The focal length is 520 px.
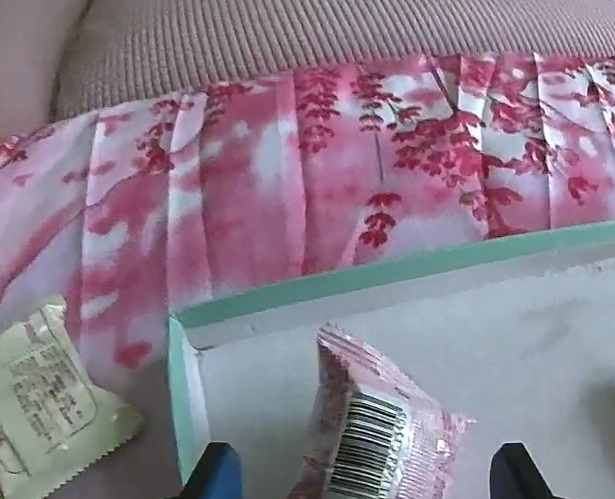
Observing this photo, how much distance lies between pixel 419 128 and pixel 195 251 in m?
0.144

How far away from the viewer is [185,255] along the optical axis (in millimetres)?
237

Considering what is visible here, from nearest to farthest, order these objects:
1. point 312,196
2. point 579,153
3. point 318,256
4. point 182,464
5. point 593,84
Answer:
point 182,464, point 318,256, point 312,196, point 579,153, point 593,84

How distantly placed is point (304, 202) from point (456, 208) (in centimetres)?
7.5

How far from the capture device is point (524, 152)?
274 millimetres

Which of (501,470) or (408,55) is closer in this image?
(501,470)

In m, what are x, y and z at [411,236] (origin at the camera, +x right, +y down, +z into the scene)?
(0.049, -0.006, 0.239)

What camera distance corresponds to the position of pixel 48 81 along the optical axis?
0.422m

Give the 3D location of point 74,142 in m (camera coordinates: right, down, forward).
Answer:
(-0.148, -0.071, 0.299)

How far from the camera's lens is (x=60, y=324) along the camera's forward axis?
0.208 metres

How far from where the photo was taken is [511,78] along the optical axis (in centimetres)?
32.3

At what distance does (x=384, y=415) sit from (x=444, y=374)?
57mm

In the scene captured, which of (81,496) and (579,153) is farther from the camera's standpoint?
(579,153)

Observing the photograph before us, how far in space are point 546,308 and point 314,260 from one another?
107 millimetres

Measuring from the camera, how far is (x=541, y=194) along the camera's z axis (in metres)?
0.255

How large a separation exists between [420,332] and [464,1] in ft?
1.047

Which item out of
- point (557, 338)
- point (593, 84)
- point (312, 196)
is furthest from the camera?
point (593, 84)

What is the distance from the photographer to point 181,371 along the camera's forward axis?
0.592 feet

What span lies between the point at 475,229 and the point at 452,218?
12 mm

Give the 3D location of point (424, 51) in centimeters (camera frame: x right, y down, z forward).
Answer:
(8.2, -14.8, 35.1)

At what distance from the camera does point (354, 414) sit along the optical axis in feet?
0.480

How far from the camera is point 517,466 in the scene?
91 millimetres

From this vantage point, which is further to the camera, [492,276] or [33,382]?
[492,276]
